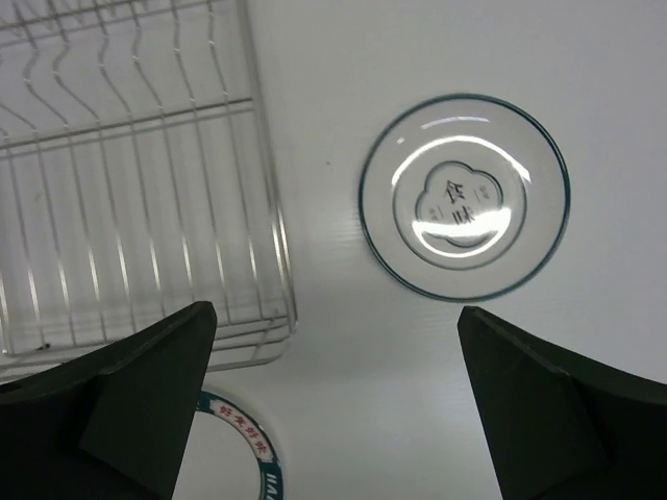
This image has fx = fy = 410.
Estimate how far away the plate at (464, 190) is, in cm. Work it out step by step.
Real size ≈ 18.7 cm
Opposite edges: (360, 197), (569, 197)
Apparent size = 569 − 360 = 209 px
Depth = focal length × real size / apparent size = 410 × 18.7 / 209 = 36.7 cm
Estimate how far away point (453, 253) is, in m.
0.370
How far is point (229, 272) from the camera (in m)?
0.383
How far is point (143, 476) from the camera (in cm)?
9.6
